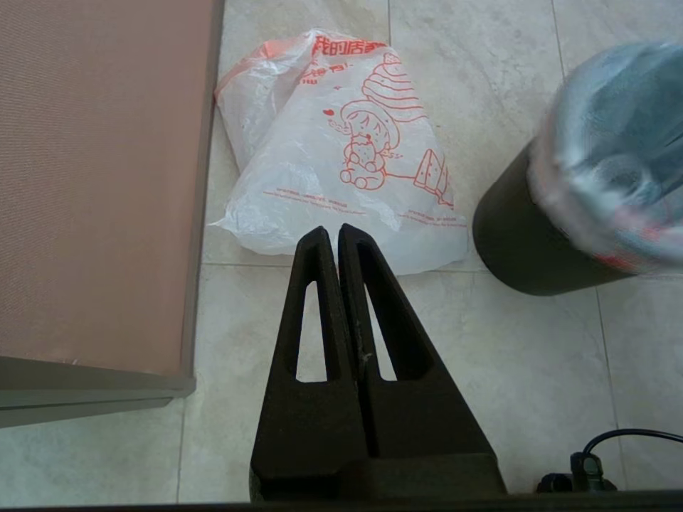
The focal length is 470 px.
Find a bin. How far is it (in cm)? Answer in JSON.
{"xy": [523, 242], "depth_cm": 59.1}
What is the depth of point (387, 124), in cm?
67.8
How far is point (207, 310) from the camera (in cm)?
68.3
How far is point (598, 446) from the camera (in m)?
0.650
